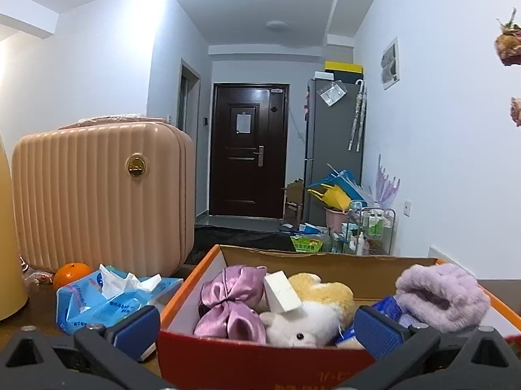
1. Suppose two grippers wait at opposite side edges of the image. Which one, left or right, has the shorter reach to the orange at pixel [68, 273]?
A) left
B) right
A
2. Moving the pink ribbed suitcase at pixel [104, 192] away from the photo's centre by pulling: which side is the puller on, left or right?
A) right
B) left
B
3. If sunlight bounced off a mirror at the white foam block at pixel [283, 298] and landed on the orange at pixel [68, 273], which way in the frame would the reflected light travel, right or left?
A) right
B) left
B
